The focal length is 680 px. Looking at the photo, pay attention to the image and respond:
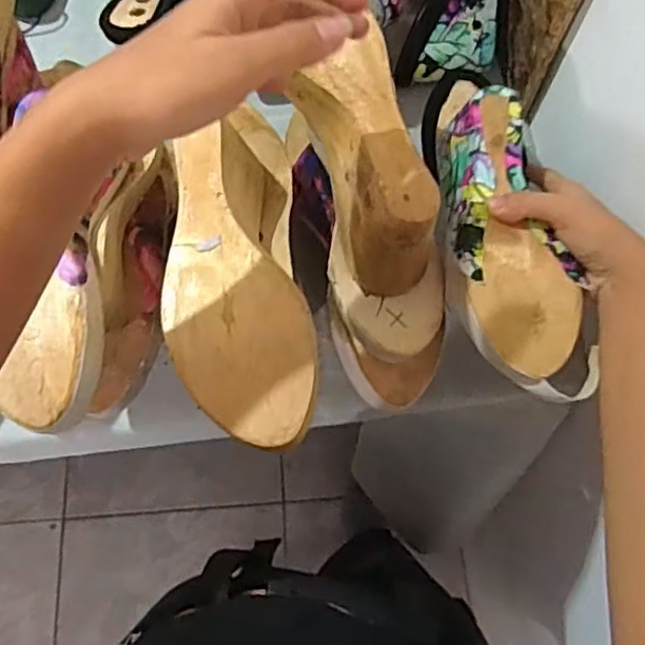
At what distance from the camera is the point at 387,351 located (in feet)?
1.50

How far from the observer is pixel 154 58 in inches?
9.73

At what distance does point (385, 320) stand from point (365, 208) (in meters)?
0.08

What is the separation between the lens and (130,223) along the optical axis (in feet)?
1.68

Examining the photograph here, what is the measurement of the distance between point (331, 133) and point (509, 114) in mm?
138

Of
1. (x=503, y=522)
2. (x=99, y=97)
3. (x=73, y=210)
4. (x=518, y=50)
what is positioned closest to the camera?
(x=99, y=97)

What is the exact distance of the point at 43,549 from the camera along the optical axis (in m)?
1.29

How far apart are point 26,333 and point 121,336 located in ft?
0.38

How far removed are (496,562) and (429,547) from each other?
0.10 metres

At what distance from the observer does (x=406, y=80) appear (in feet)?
2.09

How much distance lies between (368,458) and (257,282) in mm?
598

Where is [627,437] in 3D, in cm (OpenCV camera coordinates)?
(17.4, 6.4, 40.1)

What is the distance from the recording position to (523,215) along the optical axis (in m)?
0.43

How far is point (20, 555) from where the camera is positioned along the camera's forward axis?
1.29 meters

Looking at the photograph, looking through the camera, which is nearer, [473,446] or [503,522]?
[473,446]

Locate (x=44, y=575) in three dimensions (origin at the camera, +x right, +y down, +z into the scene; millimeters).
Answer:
(-501, 448, 1281)

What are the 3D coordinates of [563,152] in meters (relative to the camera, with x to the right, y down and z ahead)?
(0.215, -0.154, 0.594)

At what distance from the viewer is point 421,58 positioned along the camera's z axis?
2.054ft

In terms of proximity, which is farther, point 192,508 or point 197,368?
point 192,508

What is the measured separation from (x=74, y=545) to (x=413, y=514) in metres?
0.68

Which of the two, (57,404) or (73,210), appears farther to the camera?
(57,404)

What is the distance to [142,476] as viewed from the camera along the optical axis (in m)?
1.33

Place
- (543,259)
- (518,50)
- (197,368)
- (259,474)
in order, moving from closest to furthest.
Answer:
1. (197,368)
2. (543,259)
3. (518,50)
4. (259,474)
